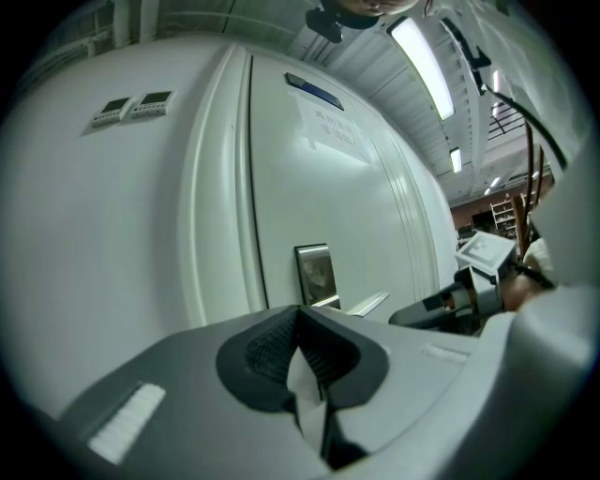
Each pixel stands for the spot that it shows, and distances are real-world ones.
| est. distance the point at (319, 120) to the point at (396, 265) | 516 mm |
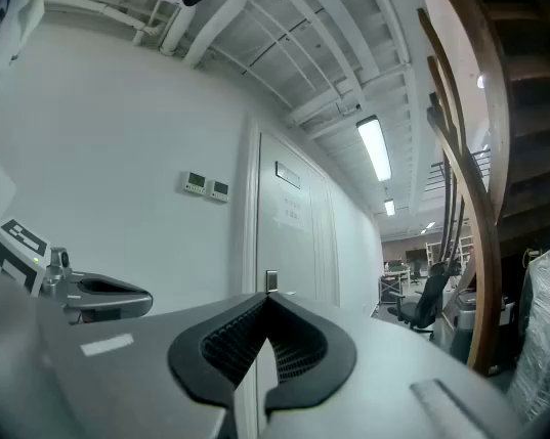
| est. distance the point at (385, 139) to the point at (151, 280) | 2338 mm |
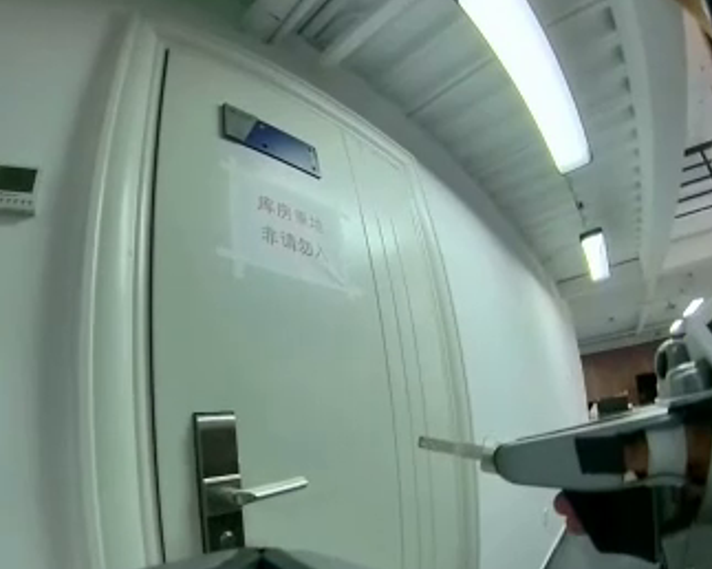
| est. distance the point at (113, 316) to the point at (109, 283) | 48 mm |
